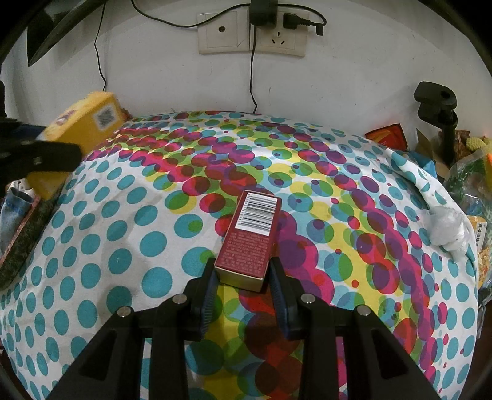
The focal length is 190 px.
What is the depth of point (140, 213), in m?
0.16
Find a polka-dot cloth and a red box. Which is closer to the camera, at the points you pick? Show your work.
Polka-dot cloth: pixel (140, 218), depth ≈ 15.8 cm
Red box: pixel (241, 263), depth ≈ 10.0 cm
Comparison: 10.0 < 15.8
Answer: red box
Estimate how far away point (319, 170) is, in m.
0.20
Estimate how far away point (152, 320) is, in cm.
6.4
